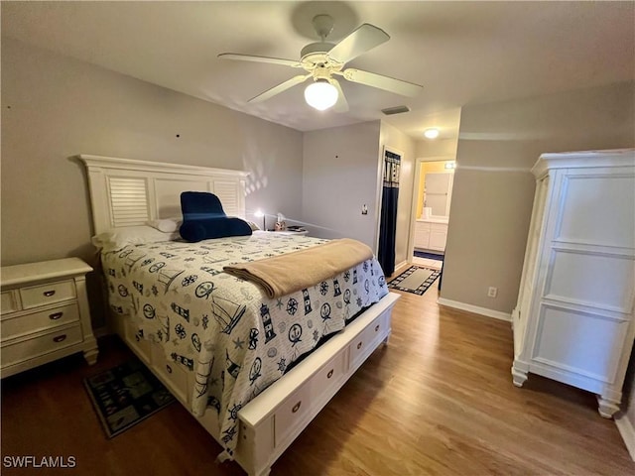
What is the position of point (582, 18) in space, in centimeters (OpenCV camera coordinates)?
(145, -120, 141)

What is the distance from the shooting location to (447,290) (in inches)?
125

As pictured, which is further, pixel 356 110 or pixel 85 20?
pixel 356 110

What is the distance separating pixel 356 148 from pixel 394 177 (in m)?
0.77

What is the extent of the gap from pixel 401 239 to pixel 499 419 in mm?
3229

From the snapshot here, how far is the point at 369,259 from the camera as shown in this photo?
2.19 meters

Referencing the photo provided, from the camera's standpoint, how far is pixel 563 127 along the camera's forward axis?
2393 mm

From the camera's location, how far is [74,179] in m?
2.12

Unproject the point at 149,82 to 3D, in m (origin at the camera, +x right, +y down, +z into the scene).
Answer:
(-1.60, -1.48, 2.45)

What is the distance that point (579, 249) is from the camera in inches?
64.0

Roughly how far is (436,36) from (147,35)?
6.18ft

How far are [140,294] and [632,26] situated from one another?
3.34 metres

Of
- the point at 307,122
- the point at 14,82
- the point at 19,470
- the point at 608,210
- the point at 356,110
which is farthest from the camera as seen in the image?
the point at 307,122

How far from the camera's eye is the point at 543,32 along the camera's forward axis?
1.54m

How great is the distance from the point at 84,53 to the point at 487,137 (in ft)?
12.1

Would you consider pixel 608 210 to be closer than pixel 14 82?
Yes

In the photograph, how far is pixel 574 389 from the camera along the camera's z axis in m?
1.88

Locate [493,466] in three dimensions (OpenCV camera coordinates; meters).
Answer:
(0.91, 1.18, 1.33)

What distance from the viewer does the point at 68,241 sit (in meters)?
2.14

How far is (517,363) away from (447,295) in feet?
4.30

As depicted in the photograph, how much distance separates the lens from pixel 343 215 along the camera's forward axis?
3.95 meters

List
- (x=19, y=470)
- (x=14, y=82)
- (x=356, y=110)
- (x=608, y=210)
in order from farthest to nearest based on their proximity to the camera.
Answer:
(x=356, y=110)
(x=14, y=82)
(x=608, y=210)
(x=19, y=470)

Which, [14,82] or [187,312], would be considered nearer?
[187,312]
